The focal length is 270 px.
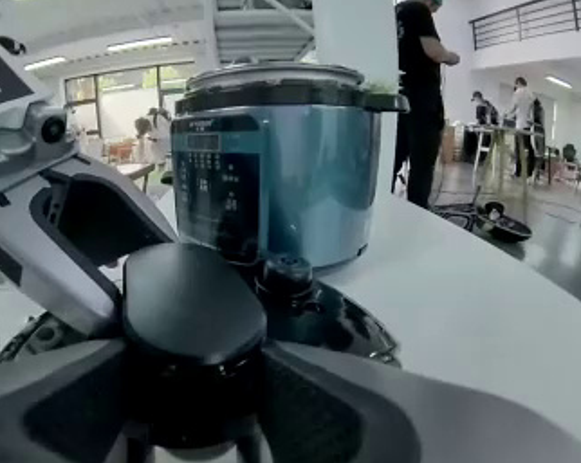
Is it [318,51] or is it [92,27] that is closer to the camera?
[318,51]

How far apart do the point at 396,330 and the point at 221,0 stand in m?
2.14

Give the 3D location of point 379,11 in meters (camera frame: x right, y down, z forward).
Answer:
(0.375, -0.759, 0.842)

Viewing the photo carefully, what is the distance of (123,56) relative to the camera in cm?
395.1

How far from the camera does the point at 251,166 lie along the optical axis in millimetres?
218

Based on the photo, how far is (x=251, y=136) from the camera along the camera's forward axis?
21.1 cm

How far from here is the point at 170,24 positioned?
10.950ft

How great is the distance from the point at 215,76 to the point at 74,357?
249mm

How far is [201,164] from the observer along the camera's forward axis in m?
0.23

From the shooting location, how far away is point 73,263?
9.8 centimetres

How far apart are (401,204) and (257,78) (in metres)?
0.54

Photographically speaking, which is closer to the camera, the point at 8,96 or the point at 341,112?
the point at 8,96

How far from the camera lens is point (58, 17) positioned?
2.29 meters

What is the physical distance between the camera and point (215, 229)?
0.810 ft

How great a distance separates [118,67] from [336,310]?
5.99 meters

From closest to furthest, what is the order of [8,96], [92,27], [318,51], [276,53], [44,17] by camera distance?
1. [8,96]
2. [318,51]
3. [276,53]
4. [44,17]
5. [92,27]

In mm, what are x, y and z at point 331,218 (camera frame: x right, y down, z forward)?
(38, -12, 266)
